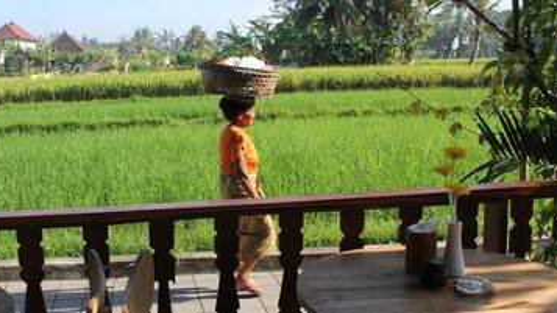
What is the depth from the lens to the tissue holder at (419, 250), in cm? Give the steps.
Opposite edges: (420, 221), (418, 275)
True span across the line of sight ≈ 13.5 cm
Span in pixels = √((420 - 418)² + (275 - 221)²) = 54 px
Focal length ≈ 710 px
Depth = focal length × true span / span in pixels = 710 × 13.5 / 54 = 177.5 cm
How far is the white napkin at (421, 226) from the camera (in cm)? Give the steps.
Opposite edges: (407, 228), (439, 224)
True span across the line of sight ≈ 8.1 cm
Span in pixels = √((439 - 407)² + (228 - 224)²) = 32 px
Depth = focal length × true span / span in pixels = 710 × 8.1 / 32 = 179.7 cm
